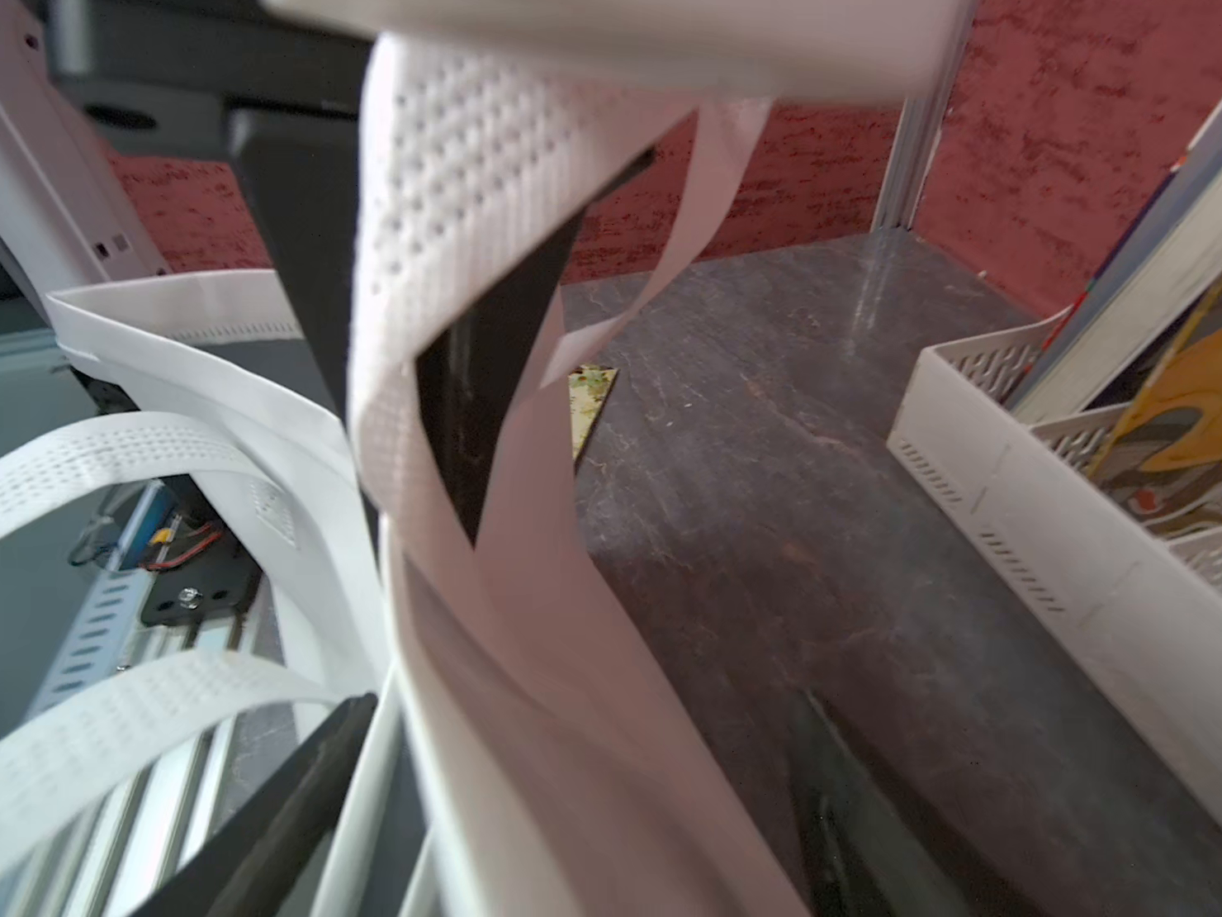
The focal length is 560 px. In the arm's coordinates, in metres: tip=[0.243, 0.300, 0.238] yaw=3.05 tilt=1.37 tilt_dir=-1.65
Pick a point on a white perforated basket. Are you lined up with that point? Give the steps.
White perforated basket: at (1221, 629)
Spot straight below the gripper: below the image
Offset right in the image: about 0.272 m
Offset up in the image: about 0.094 m
Image right, in the arm's axes = (cos(yaw), sin(yaw)) = (cos(3.05), sin(3.05)) = (-0.996, 0.091)
Image up, in the arm's axes = (-sin(yaw), cos(yaw)) = (-0.091, -0.996)
Move = offset right * image right + offset up * image up = 0.272 * (-0.996, 0.091) + 0.094 * (-0.091, -0.996) = (-0.279, -0.069) m
Target = tip + move = (0.243, 0.300) + (-0.279, -0.069) = (-0.036, 0.231) m
Distance to move = sqrt((-0.279)^2 + (-0.069)^2) = 0.287 m
Lined up (within 0.02 m)? 0.287 >= 0.02, so no
